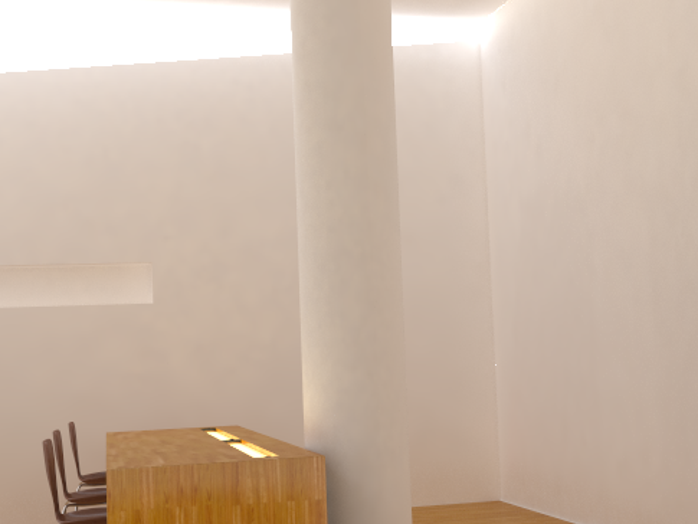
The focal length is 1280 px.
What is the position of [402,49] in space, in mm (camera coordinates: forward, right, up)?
(8616, 362, 1436)

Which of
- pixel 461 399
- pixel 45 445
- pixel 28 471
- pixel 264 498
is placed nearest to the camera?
pixel 264 498

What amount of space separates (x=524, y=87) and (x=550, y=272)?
1.21 metres

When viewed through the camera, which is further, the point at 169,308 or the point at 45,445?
the point at 169,308

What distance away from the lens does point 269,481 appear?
4.57 metres

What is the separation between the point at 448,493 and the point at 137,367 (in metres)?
2.17

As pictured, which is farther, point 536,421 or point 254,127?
point 254,127

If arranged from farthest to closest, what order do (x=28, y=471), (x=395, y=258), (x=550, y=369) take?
(x=28, y=471) > (x=550, y=369) > (x=395, y=258)

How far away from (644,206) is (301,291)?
185 cm

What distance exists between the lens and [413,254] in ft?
27.9

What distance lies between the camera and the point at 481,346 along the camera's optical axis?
28.0 ft

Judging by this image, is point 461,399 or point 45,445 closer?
point 45,445

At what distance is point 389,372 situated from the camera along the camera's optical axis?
514cm

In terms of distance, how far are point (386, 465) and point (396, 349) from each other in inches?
18.5

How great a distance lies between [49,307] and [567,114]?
3.40 m

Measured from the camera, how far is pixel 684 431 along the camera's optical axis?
5692 millimetres

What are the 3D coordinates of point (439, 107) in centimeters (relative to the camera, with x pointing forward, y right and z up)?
(863, 62, 105)

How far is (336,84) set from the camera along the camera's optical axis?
5192 mm

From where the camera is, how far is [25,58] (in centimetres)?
828

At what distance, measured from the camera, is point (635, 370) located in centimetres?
622

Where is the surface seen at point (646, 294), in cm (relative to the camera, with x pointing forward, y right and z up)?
(606, 144, -16)

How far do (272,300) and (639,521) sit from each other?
9.93 feet

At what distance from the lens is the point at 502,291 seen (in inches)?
328
